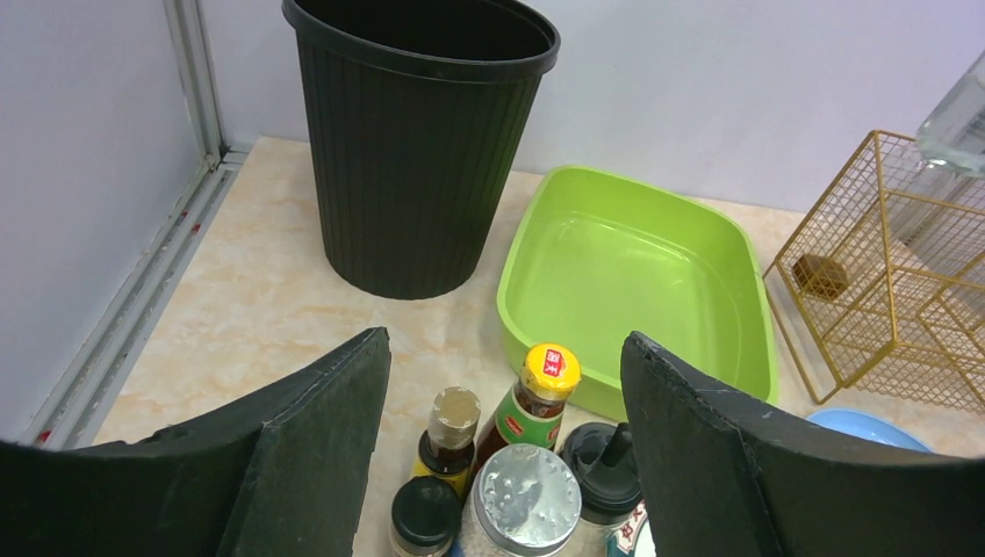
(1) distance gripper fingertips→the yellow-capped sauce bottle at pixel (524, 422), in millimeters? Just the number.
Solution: 159
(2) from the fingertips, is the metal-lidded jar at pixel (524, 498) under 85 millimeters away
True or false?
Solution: False.
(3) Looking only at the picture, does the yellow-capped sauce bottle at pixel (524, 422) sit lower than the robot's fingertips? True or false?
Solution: True.
